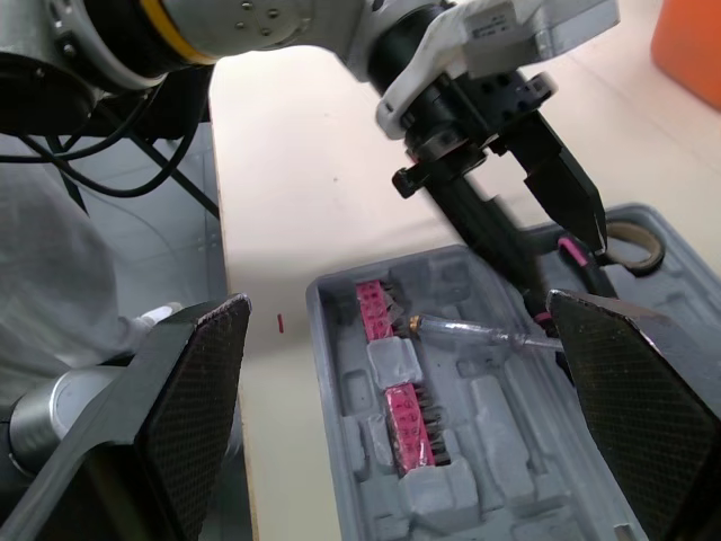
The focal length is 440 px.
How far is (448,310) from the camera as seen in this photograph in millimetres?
286

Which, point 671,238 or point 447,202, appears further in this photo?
point 671,238

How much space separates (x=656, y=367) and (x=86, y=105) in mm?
263

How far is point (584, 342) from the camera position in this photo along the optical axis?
0.087m

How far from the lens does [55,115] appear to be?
223 millimetres

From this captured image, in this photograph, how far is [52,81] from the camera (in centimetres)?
20.7

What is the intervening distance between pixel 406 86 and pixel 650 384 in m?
0.161

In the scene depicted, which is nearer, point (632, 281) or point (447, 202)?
point (447, 202)

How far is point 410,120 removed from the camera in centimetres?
20.4

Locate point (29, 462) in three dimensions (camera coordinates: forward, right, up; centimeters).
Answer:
(32.2, -24.5, -13.9)

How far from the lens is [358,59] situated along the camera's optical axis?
0.218 m

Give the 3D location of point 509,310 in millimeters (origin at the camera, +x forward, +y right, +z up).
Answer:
(268, 90, -23)

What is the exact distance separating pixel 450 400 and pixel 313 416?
3.23 inches

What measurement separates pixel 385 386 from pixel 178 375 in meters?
0.195

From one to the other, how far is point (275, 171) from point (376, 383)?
24.9cm

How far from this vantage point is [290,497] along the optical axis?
0.786ft

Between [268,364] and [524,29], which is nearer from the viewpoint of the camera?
[524,29]

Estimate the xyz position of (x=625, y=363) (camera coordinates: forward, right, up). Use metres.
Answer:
(0.073, 0.044, -0.015)

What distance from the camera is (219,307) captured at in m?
0.088

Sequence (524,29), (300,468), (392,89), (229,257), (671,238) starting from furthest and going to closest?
(229,257)
(671,238)
(300,468)
(392,89)
(524,29)

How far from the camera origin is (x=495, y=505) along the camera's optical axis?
211 mm

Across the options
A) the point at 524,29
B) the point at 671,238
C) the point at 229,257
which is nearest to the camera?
the point at 524,29
